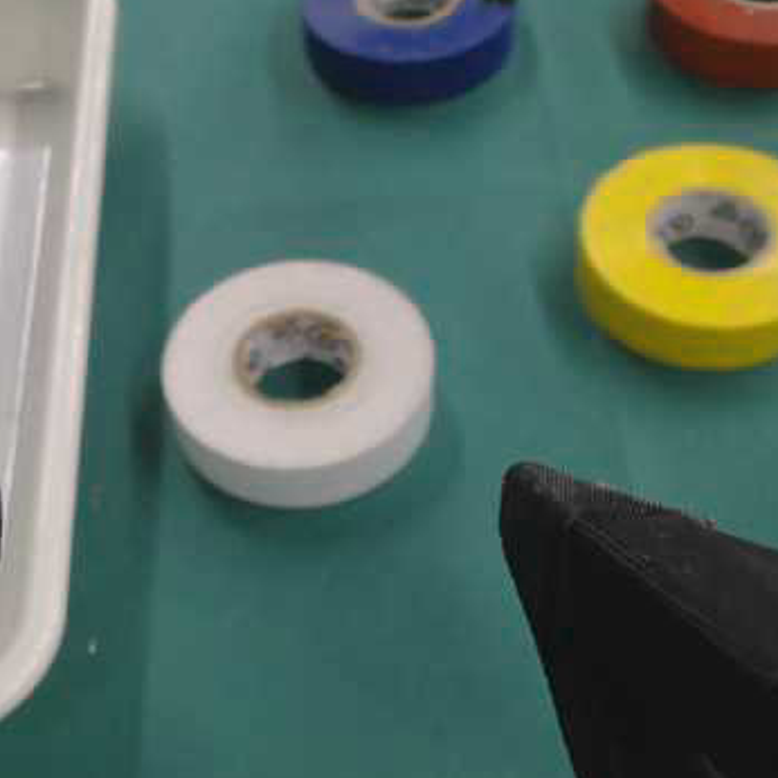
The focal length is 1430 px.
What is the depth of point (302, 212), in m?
0.462
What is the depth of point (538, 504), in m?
0.149
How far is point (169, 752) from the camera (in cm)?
35.1
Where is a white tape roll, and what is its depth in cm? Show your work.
Position in the image: (282, 453)
Edges: (163, 384), (432, 384)
Apparent size = 432 - 163 = 269 px
Physical size ≈ 7.4 cm
Depth = focal length × physical size / apparent size = 1430 × 7.4 / 269 = 39.3 cm
